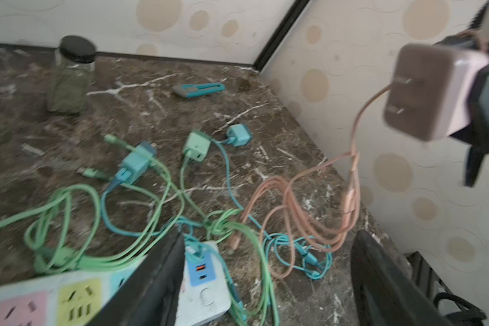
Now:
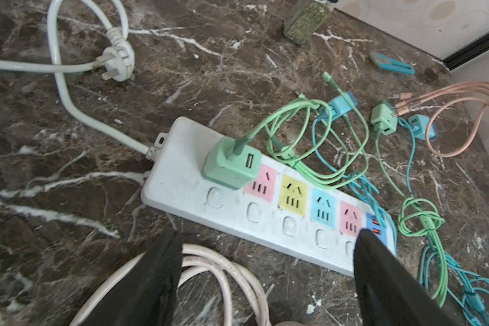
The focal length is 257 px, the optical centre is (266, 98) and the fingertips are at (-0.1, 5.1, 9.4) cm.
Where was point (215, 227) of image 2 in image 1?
out of view
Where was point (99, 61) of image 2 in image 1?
out of view
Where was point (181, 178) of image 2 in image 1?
out of view
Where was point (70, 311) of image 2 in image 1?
out of view
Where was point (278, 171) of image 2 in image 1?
[50, 289]
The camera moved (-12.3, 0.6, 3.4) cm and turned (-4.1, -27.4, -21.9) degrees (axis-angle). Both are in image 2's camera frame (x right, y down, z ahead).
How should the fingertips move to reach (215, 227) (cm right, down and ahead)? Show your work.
In image 1: out of view, so can't triangulate
Depth ≈ 24.1 cm
Right of the camera ≈ -4.7 cm
Down from the camera ≈ 11.3 cm
From the fingertips = (right, down, depth) − fingertips = (-4.7, 11.3, 24.1) − (-0.1, 5.1, 9.4) = (-4.6, 6.2, 14.7) cm
If I closed now, would that point be between the fingertips? no
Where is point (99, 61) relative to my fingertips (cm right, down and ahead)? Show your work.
In image 1: out of view, so can't triangulate
Depth ≈ 24.3 cm
Right of the camera ≈ -15.8 cm
Down from the camera ≈ -3.3 cm
From the fingertips = (right, down, depth) − fingertips = (-15.8, -3.3, 24.3) − (-0.1, 5.1, 9.4) = (-15.7, -8.4, 14.9) cm
If I closed now, would that point be between the fingertips? no
